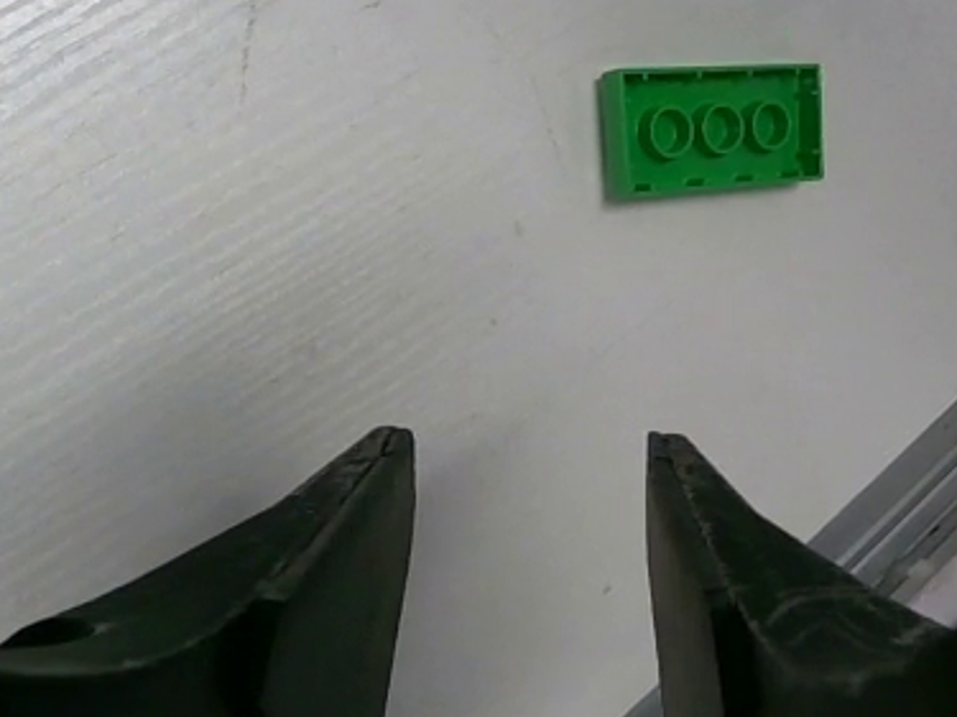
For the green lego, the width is 1.3in.
